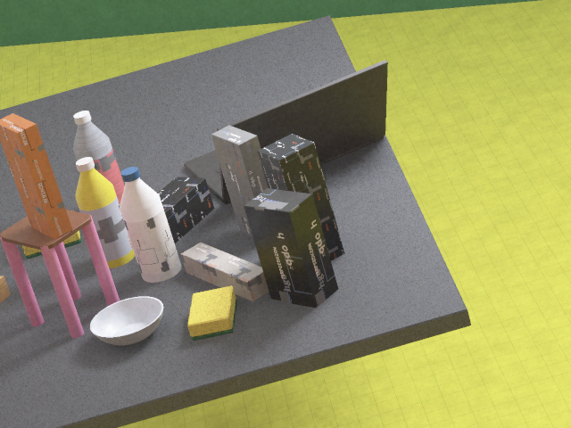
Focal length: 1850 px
In this image, the depth of point (x=36, y=177) is roughly 292cm.
Point (x=186, y=208) lies at roughly 327cm from the camera.
Comparing the laptop at (x=316, y=119) with point (x=144, y=4), the object at greater depth is point (x=144, y=4).
